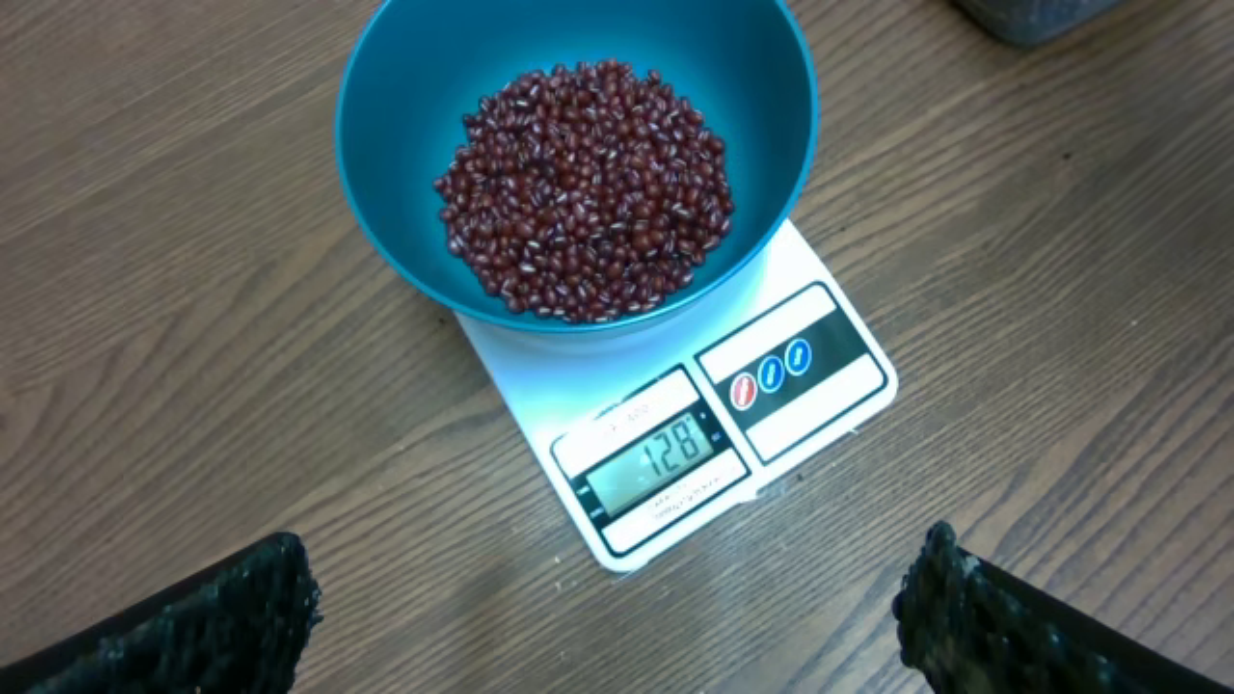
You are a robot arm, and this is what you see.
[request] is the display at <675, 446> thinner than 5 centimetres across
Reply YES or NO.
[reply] YES
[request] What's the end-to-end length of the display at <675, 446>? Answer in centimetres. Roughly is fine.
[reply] 5 centimetres, roughly.
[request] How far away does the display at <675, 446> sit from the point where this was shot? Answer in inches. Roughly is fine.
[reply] Roughly 10 inches.
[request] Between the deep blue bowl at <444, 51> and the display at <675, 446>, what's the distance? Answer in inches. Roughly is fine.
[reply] Approximately 7 inches.
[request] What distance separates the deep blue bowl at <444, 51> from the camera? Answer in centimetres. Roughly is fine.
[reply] Close to 26 centimetres.
